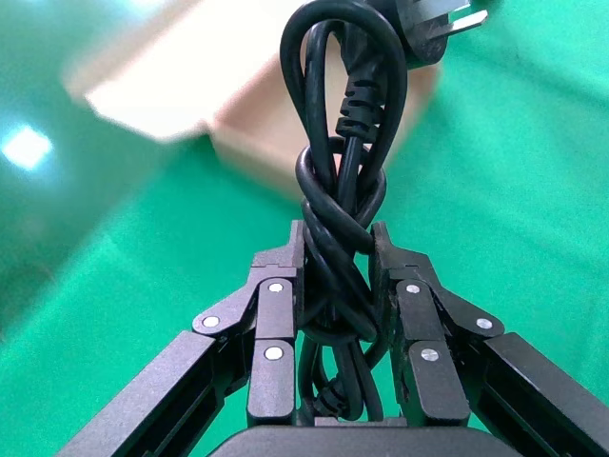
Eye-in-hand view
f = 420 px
**Question:** Give me the range from the camera to the point at (230, 241).
Options: 313cm | 42cm | 83cm | 161cm
**Answer:** 42cm

**Question:** The point at (456, 78) or the point at (226, 329): which one is nearer the camera?
Options: the point at (226, 329) | the point at (456, 78)
**Answer:** the point at (226, 329)

**Question:** What's nearer the camera in this picture, the point at (377, 57) or the point at (25, 383)?
Options: the point at (377, 57) | the point at (25, 383)
**Answer:** the point at (377, 57)

**Question:** For the point at (95, 234) and the point at (532, 419), which is farther from the camera?
Options: the point at (532, 419) | the point at (95, 234)
**Answer:** the point at (95, 234)

**Question:** How far is it from the point at (95, 234) over to the point at (456, 78)?
Options: 19cm | 46cm | 30cm | 72cm
**Answer:** 46cm

**Question:** Can you measure the point at (226, 329) to the point at (377, 57)?
Options: 19cm | 10cm
**Answer:** 10cm

